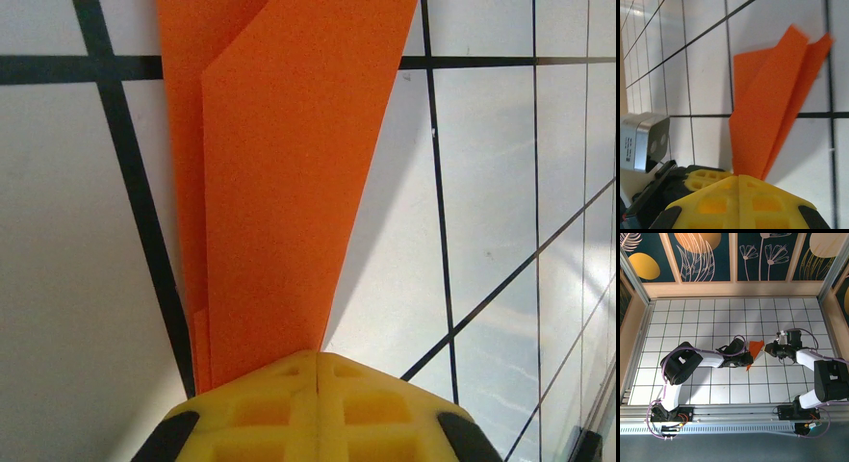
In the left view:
To center the plane seen at <289, 192> on the gripper's axis, what sideways and vertical motion is required?
(1) left: 0.5 centimetres; down: 4.3 centimetres
(2) left: 0.5 centimetres; up: 4.3 centimetres
Answer:
2
Depth reading at the plane seen at <289, 192>?
(1) 4.0 centimetres
(2) 8.2 centimetres
Answer:
2
